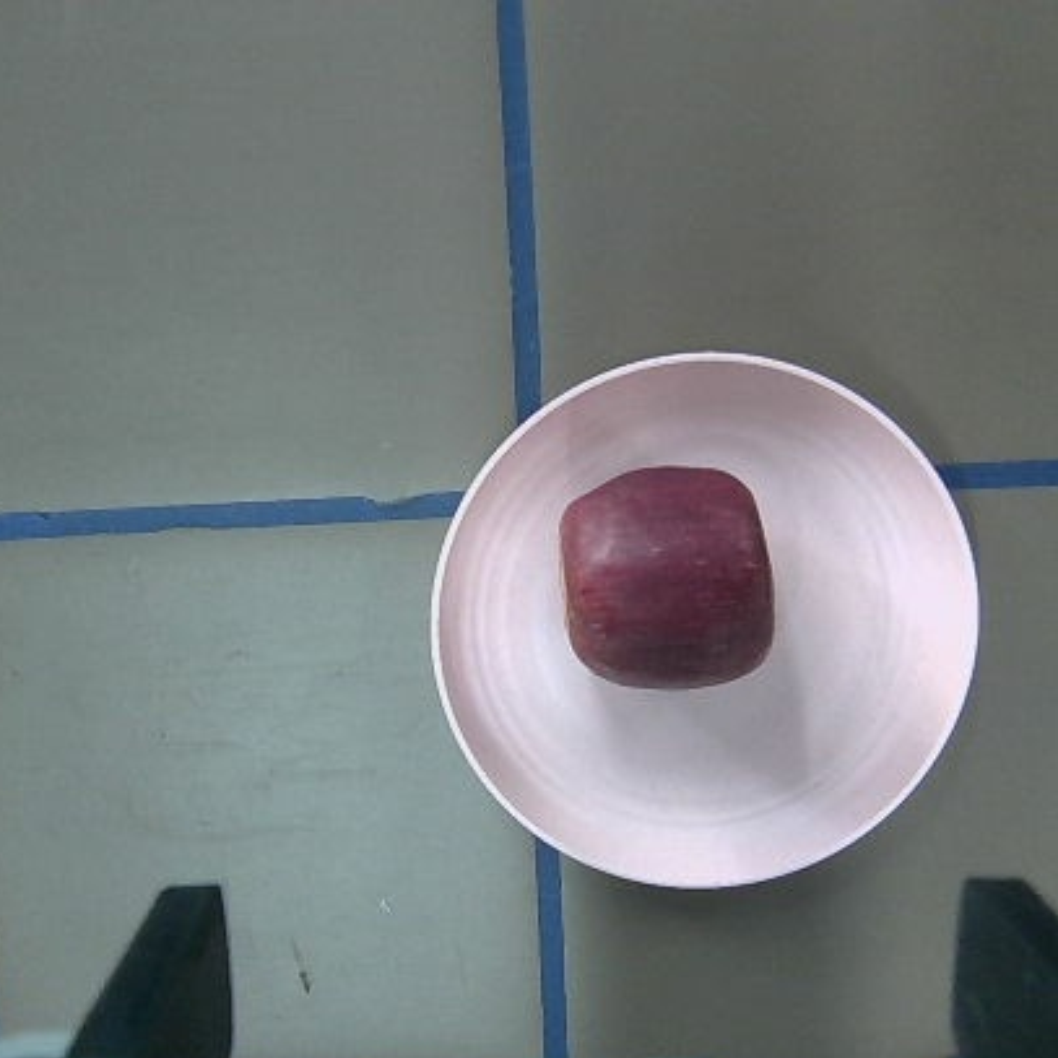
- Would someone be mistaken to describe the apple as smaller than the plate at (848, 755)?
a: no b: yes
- a
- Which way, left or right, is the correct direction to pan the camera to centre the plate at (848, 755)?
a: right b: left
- a
